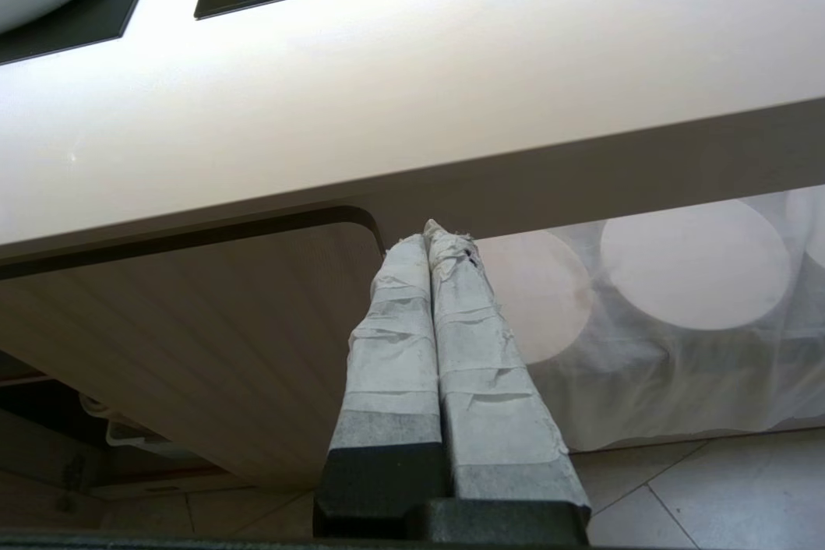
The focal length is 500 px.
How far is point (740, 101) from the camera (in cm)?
30.3
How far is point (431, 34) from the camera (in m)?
0.406
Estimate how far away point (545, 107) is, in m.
0.331
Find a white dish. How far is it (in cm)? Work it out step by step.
Position in the image: (694, 258)
Edge pixels: (612, 282), (788, 255)
Apparent size = √((788 − 612)² + (282 − 255)²) = 178 px
True size ≈ 24.4 cm
Depth = focal length × true size ÷ apparent size = 500 × 24.4 ÷ 178 = 68.5 cm
